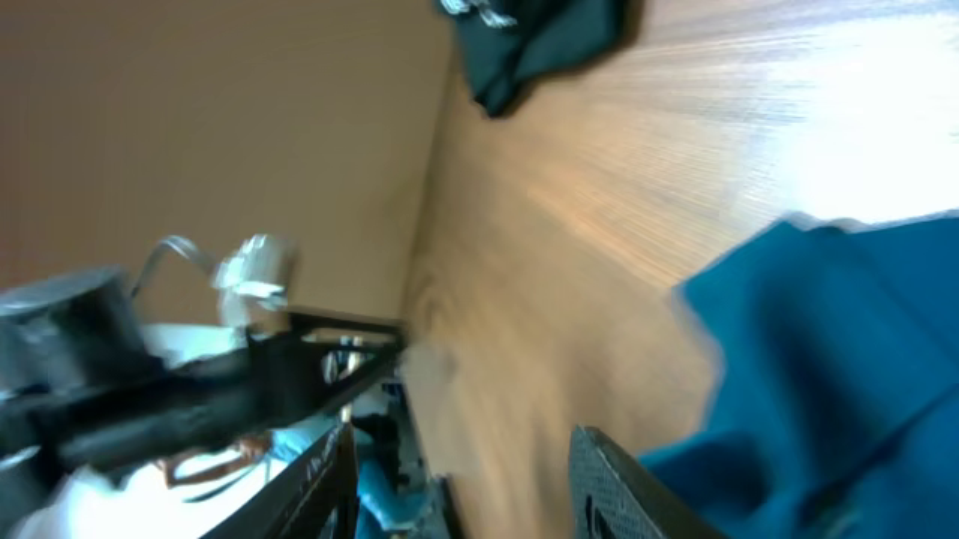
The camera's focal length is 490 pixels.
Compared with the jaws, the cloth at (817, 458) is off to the right.
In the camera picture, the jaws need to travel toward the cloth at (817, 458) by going down.
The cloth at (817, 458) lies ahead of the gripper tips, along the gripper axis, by 31 millimetres.
